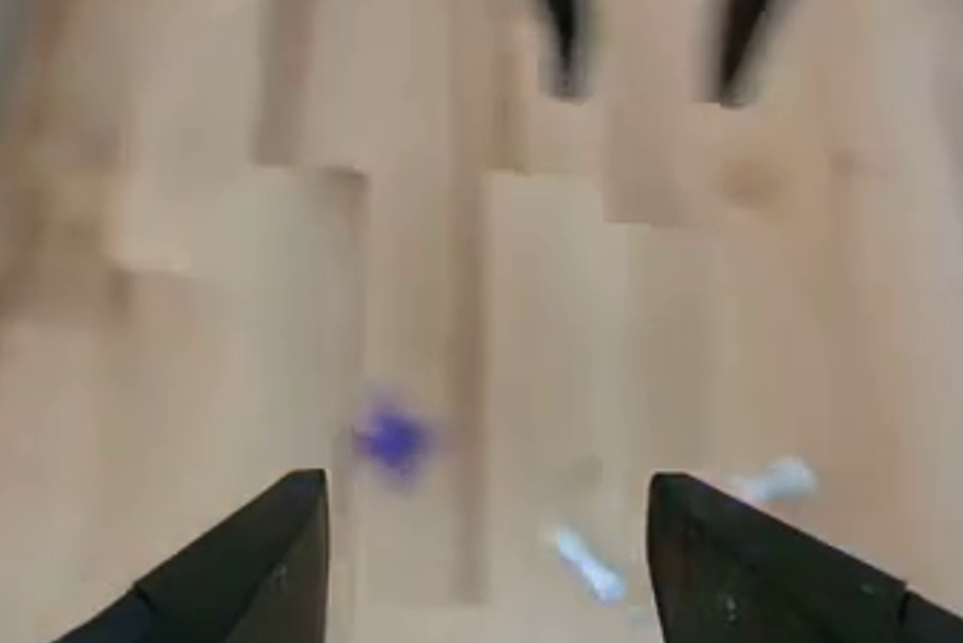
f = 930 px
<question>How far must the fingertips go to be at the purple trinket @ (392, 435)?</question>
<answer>192 mm.</answer>
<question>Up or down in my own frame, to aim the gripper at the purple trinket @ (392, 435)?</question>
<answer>Down.</answer>
